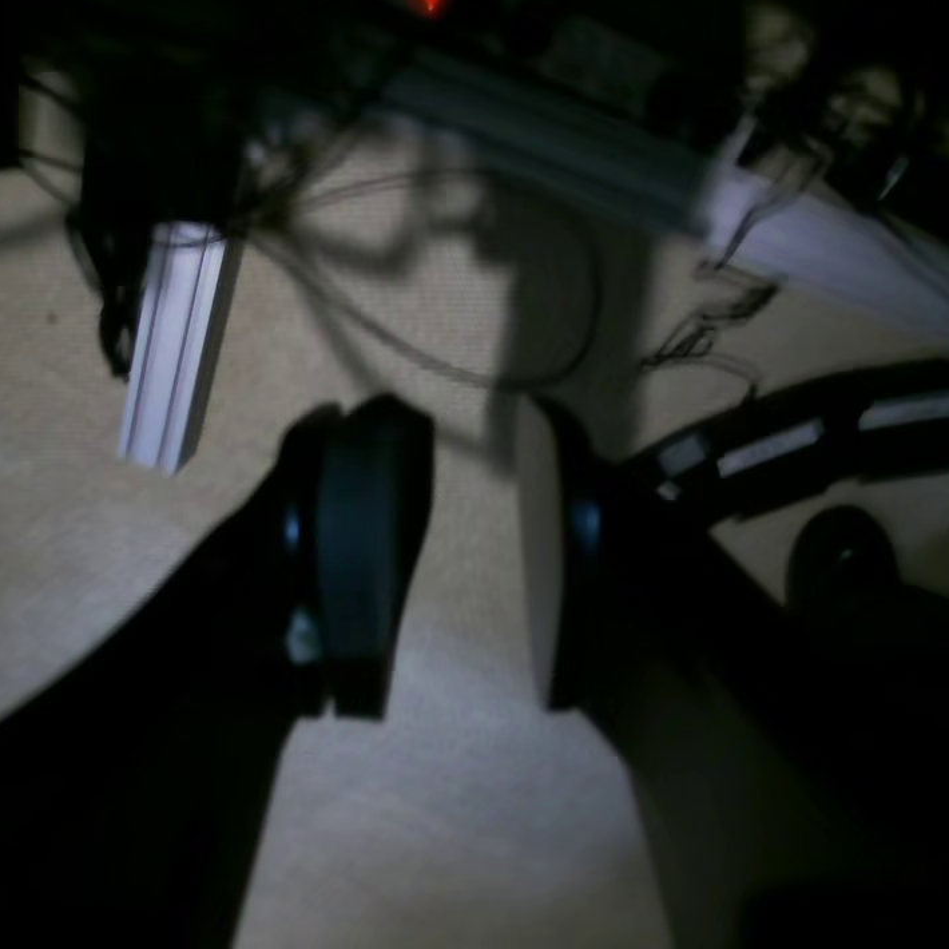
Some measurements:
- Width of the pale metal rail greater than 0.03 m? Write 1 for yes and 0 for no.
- 1
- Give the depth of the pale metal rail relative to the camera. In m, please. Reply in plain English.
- Its depth is about 0.534 m.
